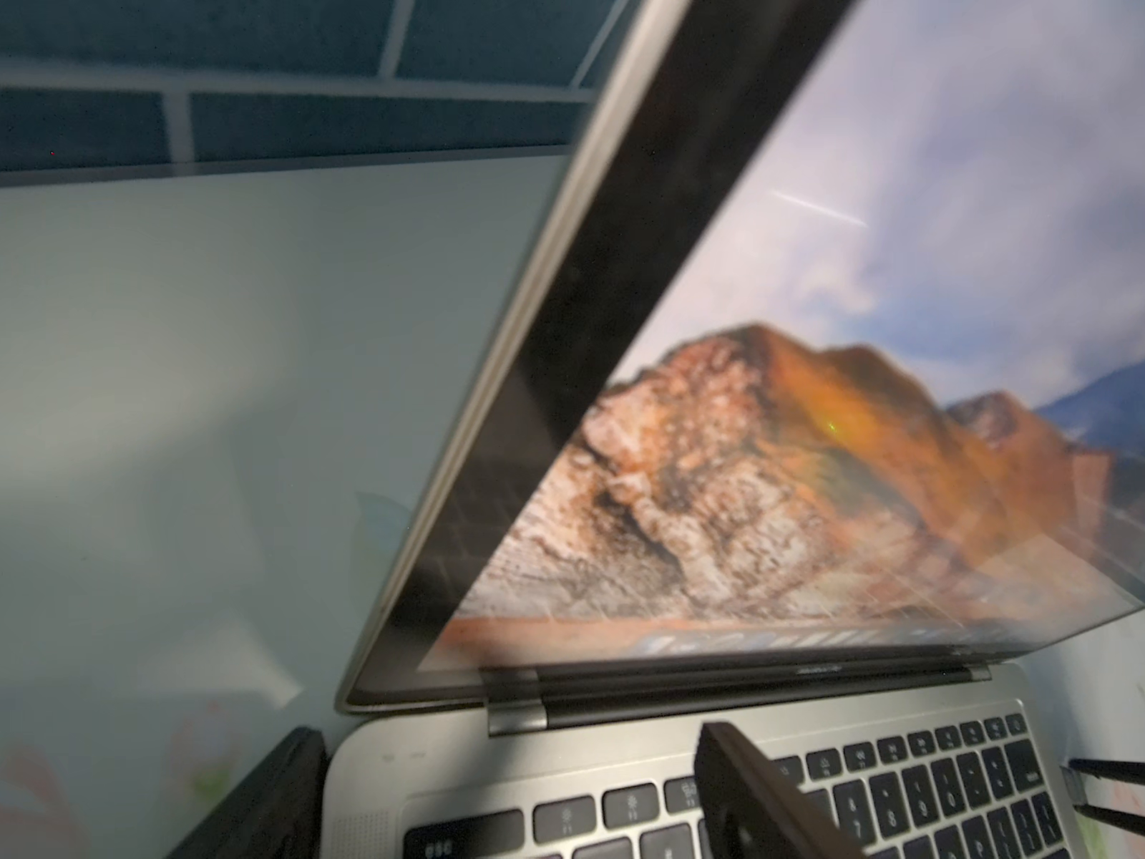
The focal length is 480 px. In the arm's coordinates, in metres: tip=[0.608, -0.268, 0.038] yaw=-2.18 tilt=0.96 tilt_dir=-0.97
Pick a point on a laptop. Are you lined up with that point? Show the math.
Laptop: pixel (829, 449)
Spot straight below the gripper: (477, 726)
Error right in the picture: about 0.019 m
Error up in the picture: about 0.037 m
Picture right, in the arm's axes = (cos(yaw), sin(yaw)) = (cos(-2.18), sin(-2.18)) = (-0.572, -0.820)
Picture up, in the arm's axes = (-sin(yaw), cos(yaw)) = (0.820, -0.572)
Move = error right * picture right + error up * picture up = 0.019 * (-0.572, -0.820) + 0.037 * (0.820, -0.572) = (0.019, -0.037) m
New position = tip + move = (0.608, -0.268) + (0.019, -0.037) = (0.627, -0.305) m
Distance to move = sqrt(0.019^2 + (-0.037)^2) = 0.042 m
Lined up (within 0.02 m)? 0.042 >= 0.02, so no
